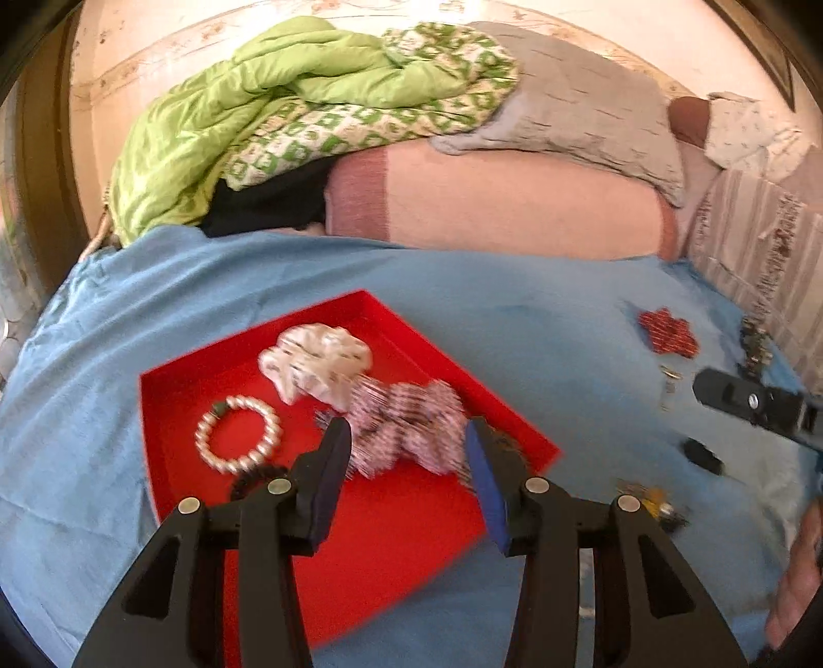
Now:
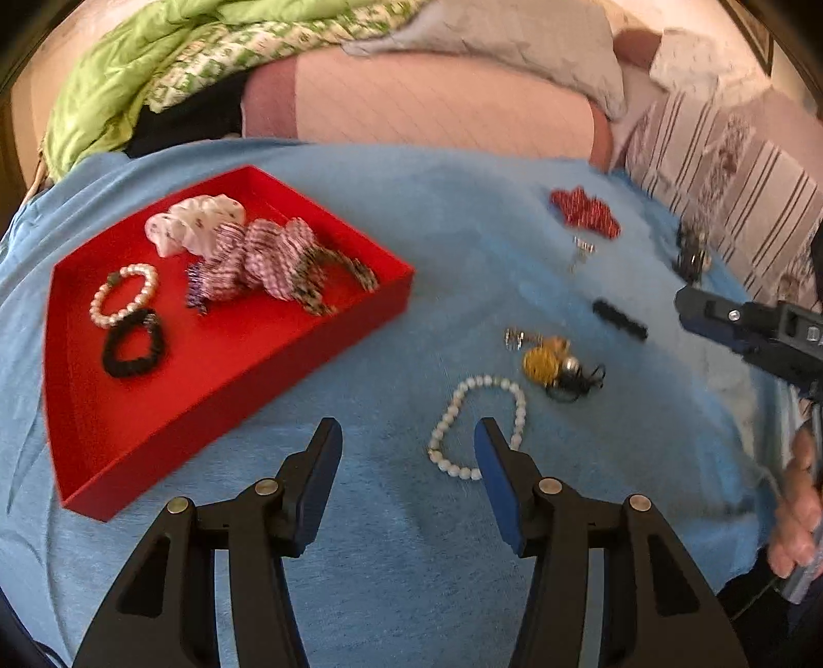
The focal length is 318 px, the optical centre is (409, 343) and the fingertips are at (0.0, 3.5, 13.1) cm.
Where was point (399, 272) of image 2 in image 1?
[545, 450]
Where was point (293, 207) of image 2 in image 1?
[417, 350]
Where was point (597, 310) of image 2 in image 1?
[686, 449]
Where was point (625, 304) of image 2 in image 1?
[707, 437]
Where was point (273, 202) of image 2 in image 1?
[389, 334]
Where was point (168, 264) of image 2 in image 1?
[294, 412]
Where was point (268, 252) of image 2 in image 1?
[423, 428]
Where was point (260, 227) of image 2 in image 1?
[407, 393]
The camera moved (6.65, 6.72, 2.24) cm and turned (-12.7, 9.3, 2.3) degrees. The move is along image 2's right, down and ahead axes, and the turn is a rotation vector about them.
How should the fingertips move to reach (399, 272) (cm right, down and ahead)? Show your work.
Match in image 1: (545, 450)
Lens distortion: too large to triangulate
Estimated depth ≈ 19.0 cm
Right of the camera = (x - centre x) · depth / focal length = (399 - 409) · 19.0 / 318 = -0.6 cm
Down from the camera = (y - centre y) · depth / focal length = (272 - 343) · 19.0 / 318 = -4.2 cm
Offset = (right, down, depth) - fingertips = (-0.6, -4.2, 19.0) - (0.0, 3.5, 13.1) = (-0.6, -7.7, 5.9) cm
Between the fingers? no
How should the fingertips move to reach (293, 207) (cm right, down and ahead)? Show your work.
Match in image 1: (417, 350)
Lens distortion: too large to triangulate
Estimated depth ≈ 23.9 cm
Right of the camera ≈ -9.8 cm
Down from the camera ≈ -11.6 cm
Offset = (right, down, depth) - fingertips = (-9.8, -11.6, 23.9) - (0.0, 3.5, 13.1) = (-9.8, -15.1, 10.8) cm
Between the fingers? no
